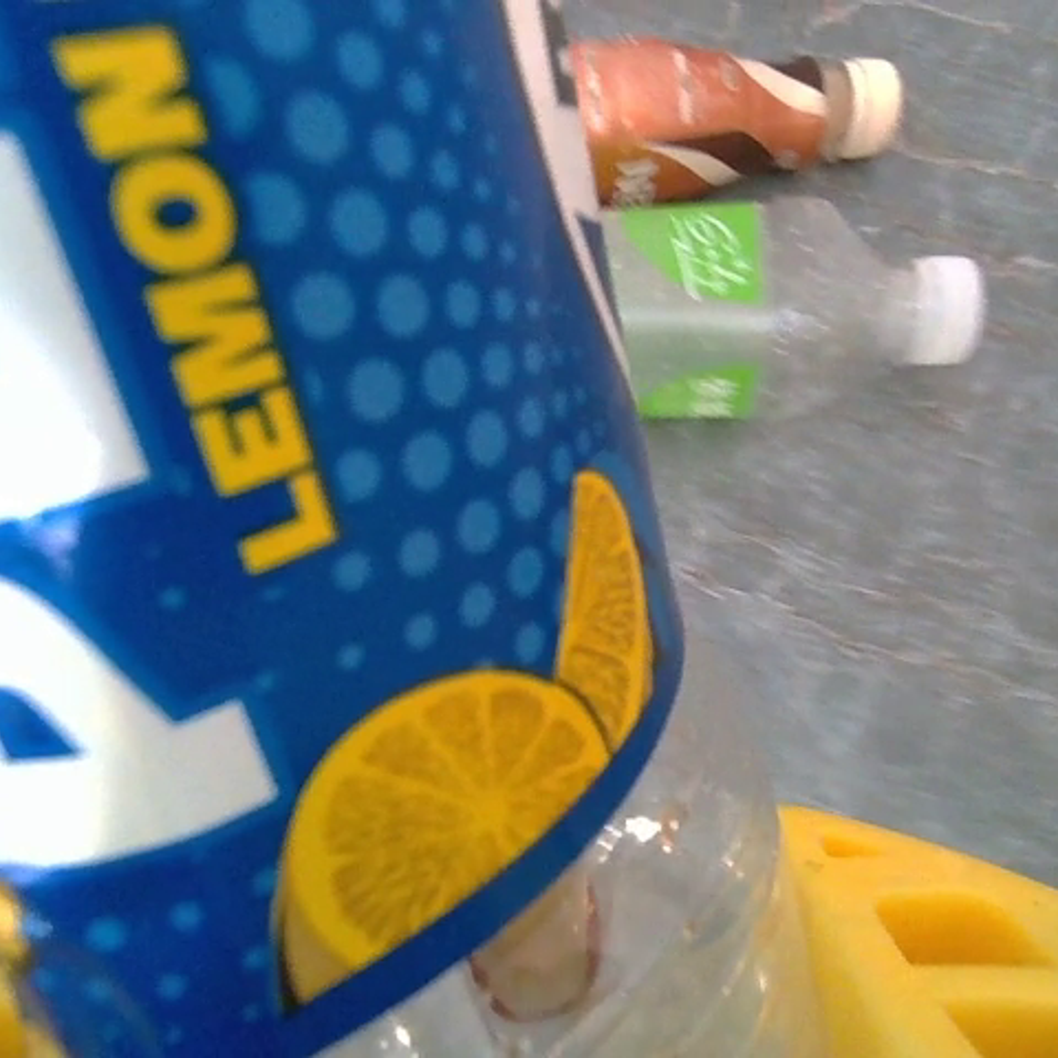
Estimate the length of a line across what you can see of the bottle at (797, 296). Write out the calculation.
Real size ≈ 6.5 cm
Edges: (790, 196), (807, 412)
Size in pixels = √((807 - 790)² + (412 - 196)²) = 217 px
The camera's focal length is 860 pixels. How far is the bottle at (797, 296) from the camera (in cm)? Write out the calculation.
Distance = focal length × real size / size in pixels = 860 × 6.5 / 217 = 25.8 cm
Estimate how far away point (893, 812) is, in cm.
24.0
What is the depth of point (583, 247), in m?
0.074
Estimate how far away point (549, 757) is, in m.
0.063
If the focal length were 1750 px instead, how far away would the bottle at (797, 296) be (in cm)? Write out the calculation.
Distance = focal length × real size / size in pixels = 1750 × 6.5 / 217 = 52.4 cm
